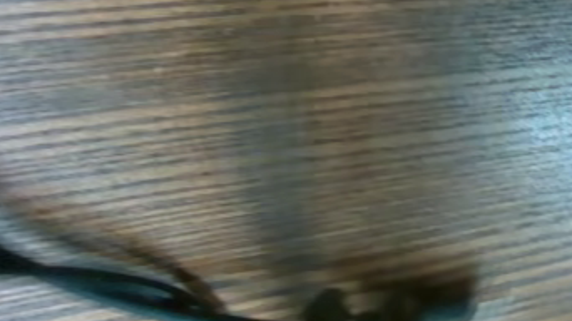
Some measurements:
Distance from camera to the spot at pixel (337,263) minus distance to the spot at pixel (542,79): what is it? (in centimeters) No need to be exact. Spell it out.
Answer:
two centimetres
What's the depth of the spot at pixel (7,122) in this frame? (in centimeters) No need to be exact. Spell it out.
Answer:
ten centimetres
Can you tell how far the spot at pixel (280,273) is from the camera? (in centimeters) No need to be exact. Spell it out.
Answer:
thirteen centimetres
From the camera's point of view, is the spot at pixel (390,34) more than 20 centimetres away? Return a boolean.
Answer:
false
